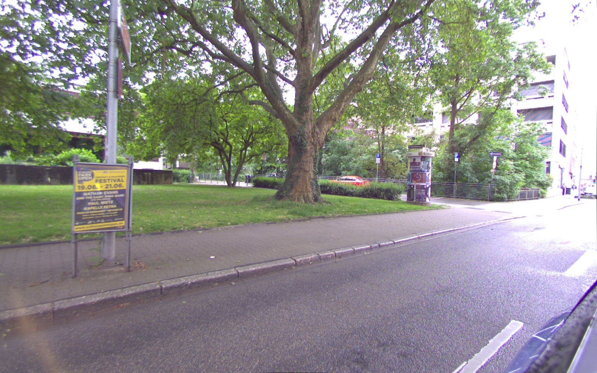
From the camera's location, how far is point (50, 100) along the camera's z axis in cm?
1147

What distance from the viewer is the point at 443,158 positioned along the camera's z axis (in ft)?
84.6

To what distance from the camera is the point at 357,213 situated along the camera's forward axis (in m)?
11.5

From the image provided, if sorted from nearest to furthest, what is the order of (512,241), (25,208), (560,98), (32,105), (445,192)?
(512,241) < (25,208) < (32,105) < (445,192) < (560,98)

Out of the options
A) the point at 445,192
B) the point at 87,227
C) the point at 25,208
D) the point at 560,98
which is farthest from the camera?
the point at 560,98

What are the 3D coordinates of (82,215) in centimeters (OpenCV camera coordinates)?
(-288, 42, 419)

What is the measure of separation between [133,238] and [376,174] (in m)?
29.4

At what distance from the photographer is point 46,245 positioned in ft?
18.6

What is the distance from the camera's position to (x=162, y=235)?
22.1 feet

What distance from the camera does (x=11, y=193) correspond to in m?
12.9

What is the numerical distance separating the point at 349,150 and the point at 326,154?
6680 mm

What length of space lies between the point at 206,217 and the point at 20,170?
18.7 meters

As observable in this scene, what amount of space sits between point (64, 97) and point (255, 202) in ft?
25.4

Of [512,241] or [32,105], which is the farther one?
[32,105]

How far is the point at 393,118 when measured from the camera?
23183mm

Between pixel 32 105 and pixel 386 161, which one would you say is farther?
pixel 386 161

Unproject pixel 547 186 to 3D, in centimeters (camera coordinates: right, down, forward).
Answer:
(2637, 29, 3216)

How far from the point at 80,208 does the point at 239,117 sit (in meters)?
19.8

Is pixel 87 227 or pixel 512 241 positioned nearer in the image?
pixel 87 227

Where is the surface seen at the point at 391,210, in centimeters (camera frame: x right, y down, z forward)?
(407, 112, 1294)

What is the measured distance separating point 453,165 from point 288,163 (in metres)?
18.5

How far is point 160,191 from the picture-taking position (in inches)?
646

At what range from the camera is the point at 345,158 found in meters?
35.0
